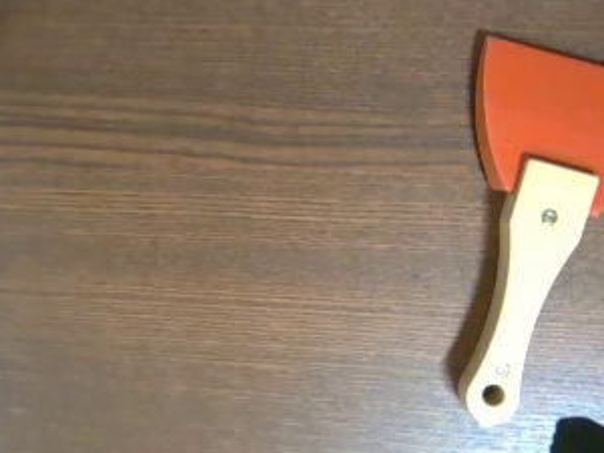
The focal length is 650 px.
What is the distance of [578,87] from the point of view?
325 mm

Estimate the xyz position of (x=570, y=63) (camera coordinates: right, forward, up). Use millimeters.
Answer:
(128, 325, 79)

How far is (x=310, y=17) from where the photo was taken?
32.6cm

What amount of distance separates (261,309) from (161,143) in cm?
9.9

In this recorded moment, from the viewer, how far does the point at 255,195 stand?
33.1cm

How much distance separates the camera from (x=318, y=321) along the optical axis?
1.100 ft

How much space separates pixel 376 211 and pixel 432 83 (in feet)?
0.227

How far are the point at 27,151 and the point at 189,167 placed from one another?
0.283 ft

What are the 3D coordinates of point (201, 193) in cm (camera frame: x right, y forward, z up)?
(-5.2, 33.0, 1.7)

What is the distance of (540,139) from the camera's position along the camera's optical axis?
32.4 cm

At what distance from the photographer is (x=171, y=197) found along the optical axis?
329mm

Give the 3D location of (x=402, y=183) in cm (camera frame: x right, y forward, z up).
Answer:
(4.9, 33.2, 2.2)

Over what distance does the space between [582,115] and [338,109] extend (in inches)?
4.55

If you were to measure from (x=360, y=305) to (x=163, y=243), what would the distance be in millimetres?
105

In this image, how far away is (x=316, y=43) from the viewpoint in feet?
1.073

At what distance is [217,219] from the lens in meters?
0.331

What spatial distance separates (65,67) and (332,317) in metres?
0.188

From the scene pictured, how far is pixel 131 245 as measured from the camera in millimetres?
330
